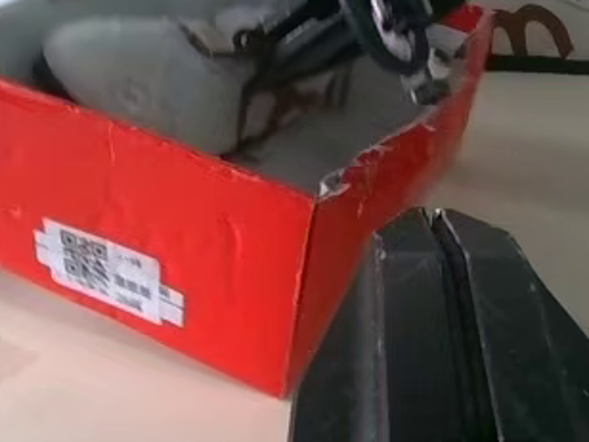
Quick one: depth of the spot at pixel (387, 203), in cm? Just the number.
21.8
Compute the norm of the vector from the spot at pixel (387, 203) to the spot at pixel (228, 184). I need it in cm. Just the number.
4.8
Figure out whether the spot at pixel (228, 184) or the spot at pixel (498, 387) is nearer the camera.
spot at pixel (498, 387)
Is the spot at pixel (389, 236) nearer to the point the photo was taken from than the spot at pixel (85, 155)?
yep
